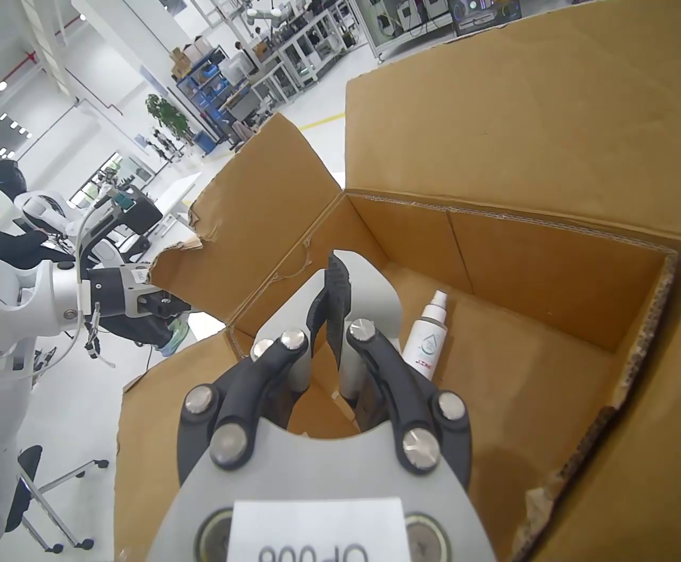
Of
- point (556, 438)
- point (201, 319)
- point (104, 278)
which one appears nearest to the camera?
point (556, 438)

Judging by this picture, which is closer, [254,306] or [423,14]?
[254,306]

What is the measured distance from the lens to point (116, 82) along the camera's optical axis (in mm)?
5930

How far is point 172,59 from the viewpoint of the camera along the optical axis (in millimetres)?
4768

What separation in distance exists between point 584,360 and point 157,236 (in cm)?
475.9

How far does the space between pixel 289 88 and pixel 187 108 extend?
2.392m

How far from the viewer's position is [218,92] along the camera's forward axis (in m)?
4.756

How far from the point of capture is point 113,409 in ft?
6.066

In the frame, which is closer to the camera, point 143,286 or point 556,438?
point 556,438

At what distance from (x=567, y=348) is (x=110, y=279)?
49.3 centimetres

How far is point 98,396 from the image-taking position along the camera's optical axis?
6.855 ft

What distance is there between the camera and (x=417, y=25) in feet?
7.997

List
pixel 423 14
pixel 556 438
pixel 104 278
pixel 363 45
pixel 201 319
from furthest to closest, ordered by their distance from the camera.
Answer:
pixel 363 45 → pixel 423 14 → pixel 201 319 → pixel 104 278 → pixel 556 438

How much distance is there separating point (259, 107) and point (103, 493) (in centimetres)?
532.0

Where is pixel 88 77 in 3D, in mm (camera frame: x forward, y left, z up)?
(5621, 6103, 4627)

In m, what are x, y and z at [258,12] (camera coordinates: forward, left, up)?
(3.418, 1.110, 3.620)

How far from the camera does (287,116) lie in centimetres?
386.0

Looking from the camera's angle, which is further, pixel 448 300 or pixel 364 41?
pixel 364 41

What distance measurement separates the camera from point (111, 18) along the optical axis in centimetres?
404.1

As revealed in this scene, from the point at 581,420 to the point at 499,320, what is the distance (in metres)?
0.113

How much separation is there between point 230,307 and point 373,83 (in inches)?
11.67

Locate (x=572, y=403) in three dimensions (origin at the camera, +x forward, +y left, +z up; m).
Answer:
(0.212, -0.212, -0.123)

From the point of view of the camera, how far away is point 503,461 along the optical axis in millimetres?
219
